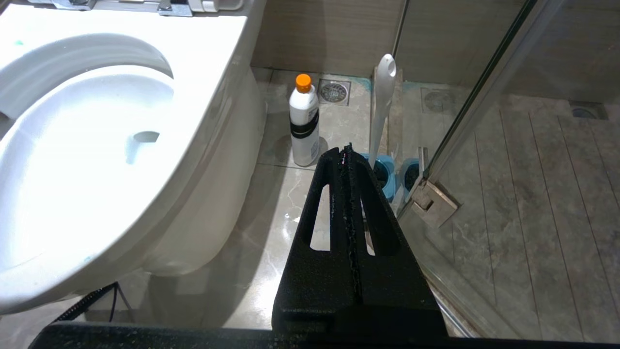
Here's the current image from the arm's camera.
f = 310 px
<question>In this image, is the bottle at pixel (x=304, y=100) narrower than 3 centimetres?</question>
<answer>no</answer>
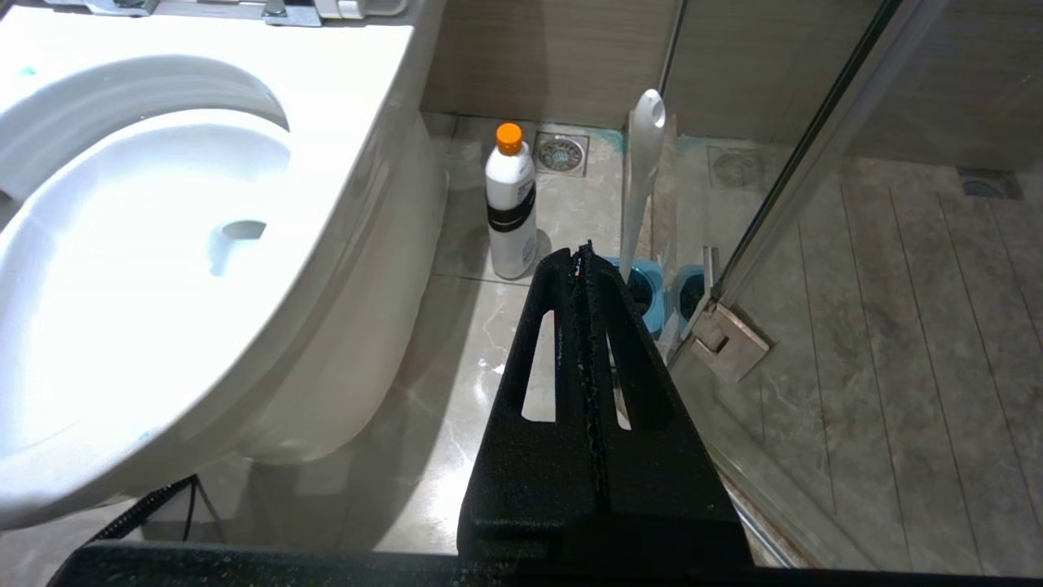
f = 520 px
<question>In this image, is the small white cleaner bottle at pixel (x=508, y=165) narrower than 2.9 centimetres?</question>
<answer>no</answer>
